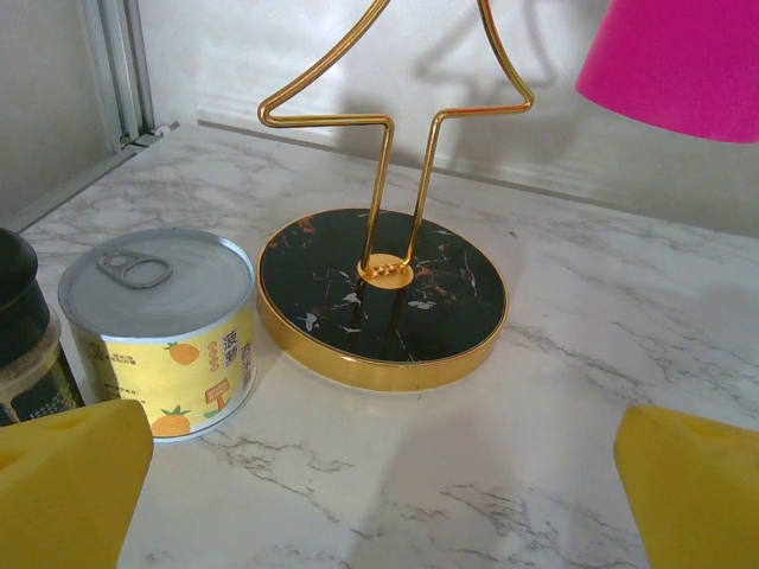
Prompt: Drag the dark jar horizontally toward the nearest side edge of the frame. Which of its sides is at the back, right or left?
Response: right

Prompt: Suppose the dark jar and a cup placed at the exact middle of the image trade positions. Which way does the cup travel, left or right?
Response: left

